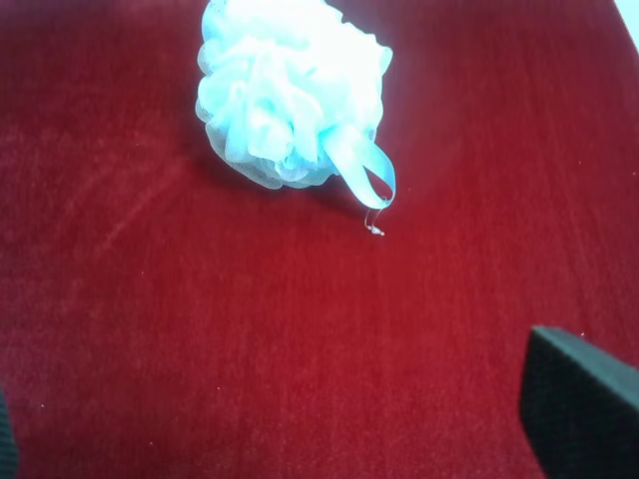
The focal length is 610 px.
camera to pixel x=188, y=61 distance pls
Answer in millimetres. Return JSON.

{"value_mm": 537}

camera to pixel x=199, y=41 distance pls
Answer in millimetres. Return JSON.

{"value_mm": 551}

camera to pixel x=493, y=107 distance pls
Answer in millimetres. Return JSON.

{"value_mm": 507}

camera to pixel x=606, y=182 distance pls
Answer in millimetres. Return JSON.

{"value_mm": 464}

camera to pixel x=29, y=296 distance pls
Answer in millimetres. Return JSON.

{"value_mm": 407}

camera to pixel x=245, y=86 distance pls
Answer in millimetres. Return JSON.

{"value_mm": 393}

